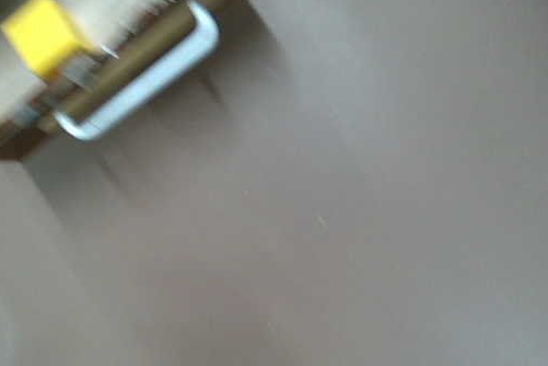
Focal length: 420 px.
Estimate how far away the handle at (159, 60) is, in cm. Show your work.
Real span ≈ 16.7 cm
Endpoints: (71, 134), (211, 17)
Apparent span = √((211 - 71)² + (134 - 17)²) = 182 px
Distance from the camera = focal length · real span / apparent span = 420 · 16.7 / 182 = 38.5 cm
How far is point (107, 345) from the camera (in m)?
0.580
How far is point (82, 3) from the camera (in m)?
0.411
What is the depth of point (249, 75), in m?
0.512
